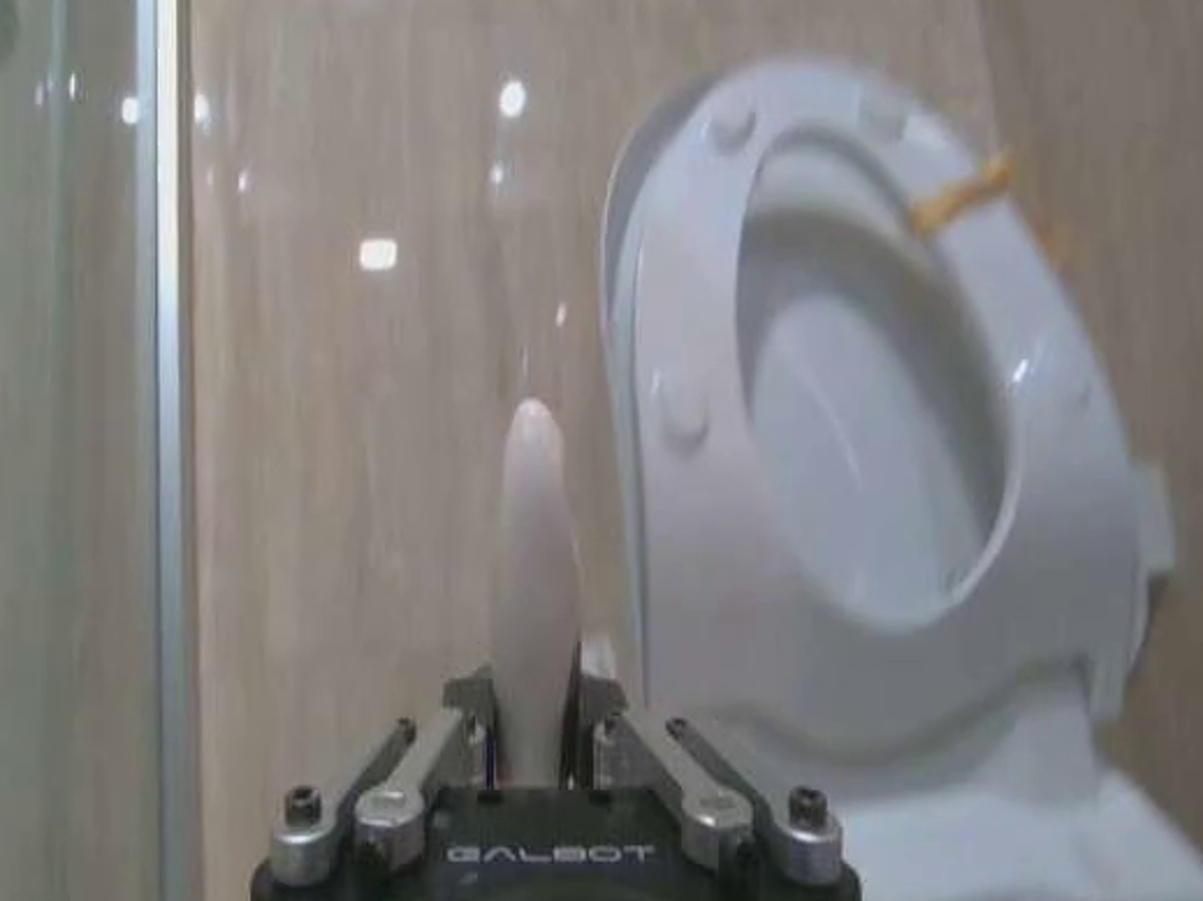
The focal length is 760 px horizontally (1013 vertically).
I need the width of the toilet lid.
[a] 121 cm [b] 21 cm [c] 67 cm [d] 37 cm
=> d
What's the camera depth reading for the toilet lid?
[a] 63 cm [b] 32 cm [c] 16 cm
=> a
